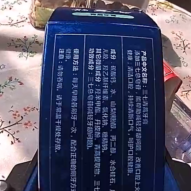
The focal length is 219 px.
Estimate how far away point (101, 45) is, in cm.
9.5
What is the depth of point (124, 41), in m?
0.10
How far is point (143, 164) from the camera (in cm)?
8.9
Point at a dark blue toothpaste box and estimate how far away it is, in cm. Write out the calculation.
Pixel: (103, 125)
Opposite edges: (39, 129), (165, 133)
Size in pixels = √((165 − 39)² + (133 − 129)²) = 126 px
Real size ≈ 5.4 cm
Distance from the camera = focal length × real size ÷ size in pixels = 219 × 5.4 ÷ 126 = 9.4 cm
